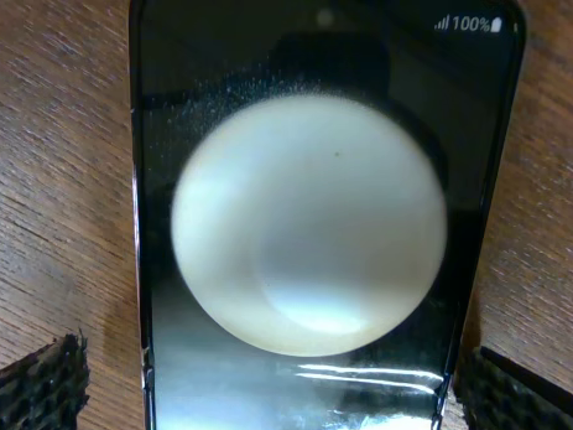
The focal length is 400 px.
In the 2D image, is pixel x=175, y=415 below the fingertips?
yes
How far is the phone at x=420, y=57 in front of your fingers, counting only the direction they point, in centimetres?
1.5
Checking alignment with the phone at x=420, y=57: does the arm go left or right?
right
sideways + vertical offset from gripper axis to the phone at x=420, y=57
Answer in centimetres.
2.8 to the right and 6.7 up
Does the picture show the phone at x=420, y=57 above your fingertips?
yes
